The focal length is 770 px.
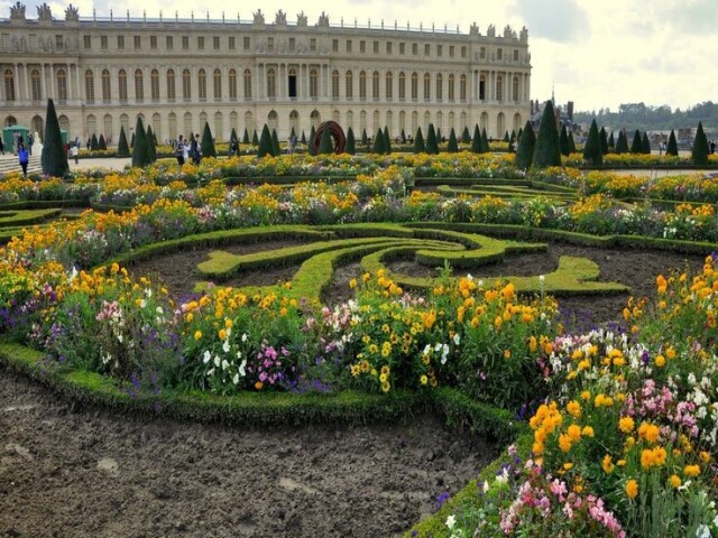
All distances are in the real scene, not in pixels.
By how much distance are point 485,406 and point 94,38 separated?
6452cm

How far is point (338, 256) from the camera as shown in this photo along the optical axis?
968cm

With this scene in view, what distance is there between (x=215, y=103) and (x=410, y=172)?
49.5 m

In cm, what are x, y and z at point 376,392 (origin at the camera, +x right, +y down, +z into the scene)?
(12, 84, 517)

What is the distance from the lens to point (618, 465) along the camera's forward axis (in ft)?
10.9

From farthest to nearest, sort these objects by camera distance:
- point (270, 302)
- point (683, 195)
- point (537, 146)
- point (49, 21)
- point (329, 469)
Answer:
point (49, 21) → point (537, 146) → point (683, 195) → point (270, 302) → point (329, 469)

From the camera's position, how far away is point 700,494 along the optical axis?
280 cm

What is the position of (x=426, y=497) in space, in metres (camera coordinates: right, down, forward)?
(0.38, 1.26, 4.25)

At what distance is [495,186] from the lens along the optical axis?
1869 centimetres

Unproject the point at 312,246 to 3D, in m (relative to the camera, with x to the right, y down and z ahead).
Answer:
(-0.63, -0.31, 10.38)

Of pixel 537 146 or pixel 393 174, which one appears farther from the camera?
pixel 537 146

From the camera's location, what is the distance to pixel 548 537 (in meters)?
2.88

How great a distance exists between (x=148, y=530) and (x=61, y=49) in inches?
2541

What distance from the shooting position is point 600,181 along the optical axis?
635 inches

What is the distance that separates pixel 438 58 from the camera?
232ft

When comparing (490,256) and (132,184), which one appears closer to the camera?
(490,256)

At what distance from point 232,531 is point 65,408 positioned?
2224mm

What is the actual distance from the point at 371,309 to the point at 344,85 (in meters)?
65.0

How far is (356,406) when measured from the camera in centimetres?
508

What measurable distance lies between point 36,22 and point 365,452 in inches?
2555

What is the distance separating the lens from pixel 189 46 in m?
64.4

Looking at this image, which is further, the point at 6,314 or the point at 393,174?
the point at 393,174

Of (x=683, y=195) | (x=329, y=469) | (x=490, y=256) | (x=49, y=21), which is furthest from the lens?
(x=49, y=21)
